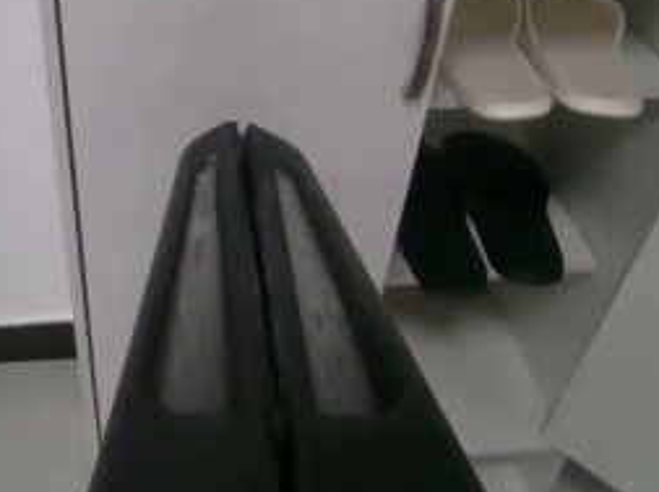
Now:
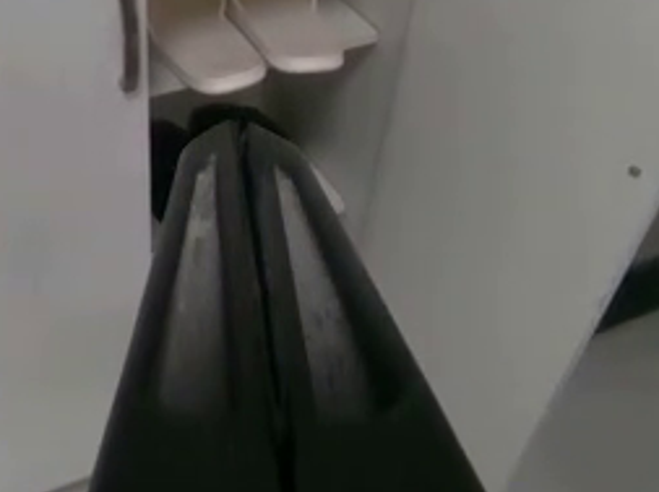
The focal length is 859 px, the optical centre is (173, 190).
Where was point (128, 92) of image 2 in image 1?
[410, 99]
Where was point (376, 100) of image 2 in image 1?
out of view
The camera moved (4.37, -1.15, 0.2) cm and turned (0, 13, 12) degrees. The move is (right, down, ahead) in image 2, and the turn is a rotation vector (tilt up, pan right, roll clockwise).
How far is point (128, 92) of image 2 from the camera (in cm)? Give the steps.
In image 1: (410, 99)
Lens distortion: small
Corrected for the turn = (410, 99) rotated by (0, -13, -12) degrees = (188, 76)
Shift in x = 188 - 128 = 60 px
Pixels from centre = 188 - 173 = 15 px
Depth = (focal length * move right - pixels from centre * move ahead) / shift = (859 * 4.37 - 15 * 0.2) / 60 = (3753.83 - 3) / 60 = 3750.83 / 60 = 62.5 cm
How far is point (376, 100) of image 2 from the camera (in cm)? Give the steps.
In image 1: out of view, so can't triangulate
Estimated depth ≈ 84.8 cm
